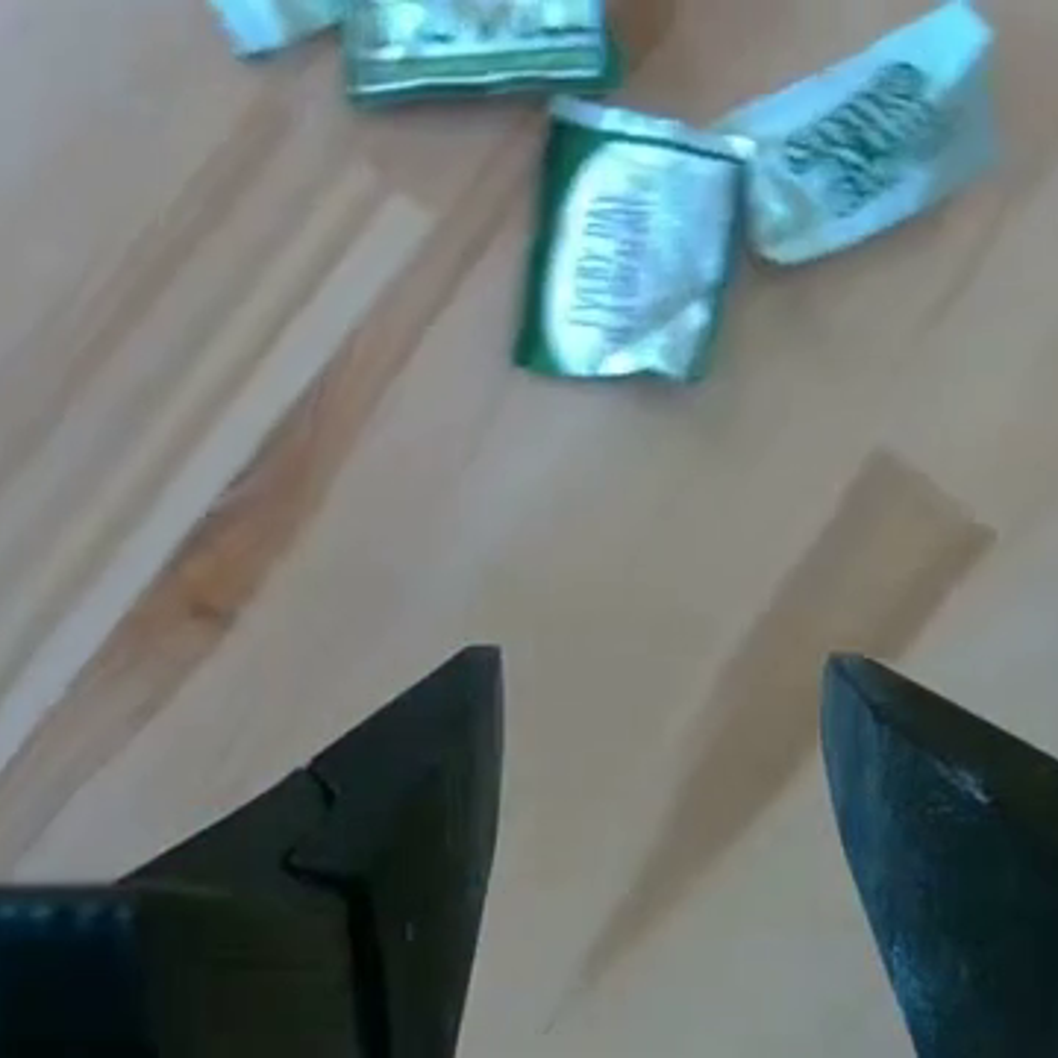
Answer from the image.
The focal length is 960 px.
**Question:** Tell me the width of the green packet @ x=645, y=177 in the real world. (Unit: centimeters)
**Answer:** A grasp on the green packet @ x=645, y=177 requires a jaw opening of about 3.8 centimeters.

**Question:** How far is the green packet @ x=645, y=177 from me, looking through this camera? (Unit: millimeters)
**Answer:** Seen from the camera, the green packet @ x=645, y=177 lies at a depth of 181 millimeters.

